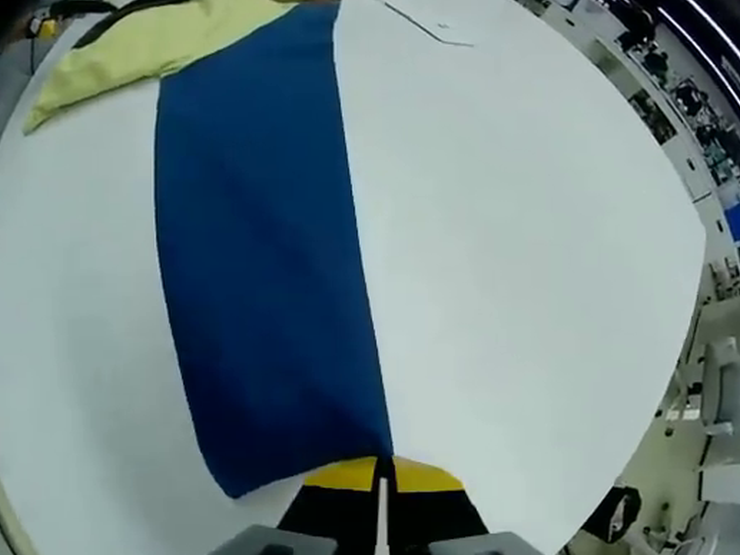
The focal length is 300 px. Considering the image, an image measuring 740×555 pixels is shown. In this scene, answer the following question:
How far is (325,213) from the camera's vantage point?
0.493 feet

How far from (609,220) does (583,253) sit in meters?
0.078

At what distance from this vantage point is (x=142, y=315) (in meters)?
0.117

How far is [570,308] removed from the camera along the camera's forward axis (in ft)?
0.562

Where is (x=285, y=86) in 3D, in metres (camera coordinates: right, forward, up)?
(-0.058, 0.172, 0.133)

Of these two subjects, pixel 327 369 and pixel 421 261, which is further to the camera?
pixel 421 261

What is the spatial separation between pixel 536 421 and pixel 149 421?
8.10 inches

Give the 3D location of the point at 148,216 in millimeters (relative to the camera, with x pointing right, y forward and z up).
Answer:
(-123, 133, 38)

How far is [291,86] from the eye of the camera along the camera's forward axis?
0.569 ft

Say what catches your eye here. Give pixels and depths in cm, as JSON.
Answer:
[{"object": "blue sleeve", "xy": [255, 236], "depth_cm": 13.7}]

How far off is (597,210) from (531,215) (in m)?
0.102

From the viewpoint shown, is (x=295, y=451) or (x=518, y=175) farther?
(x=518, y=175)

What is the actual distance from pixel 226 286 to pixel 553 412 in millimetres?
193

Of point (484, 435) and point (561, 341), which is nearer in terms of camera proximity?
point (484, 435)

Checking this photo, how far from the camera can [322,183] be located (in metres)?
0.156

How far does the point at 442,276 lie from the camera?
0.511 feet

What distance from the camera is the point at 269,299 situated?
0.130 meters

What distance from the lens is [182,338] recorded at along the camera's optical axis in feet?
0.386
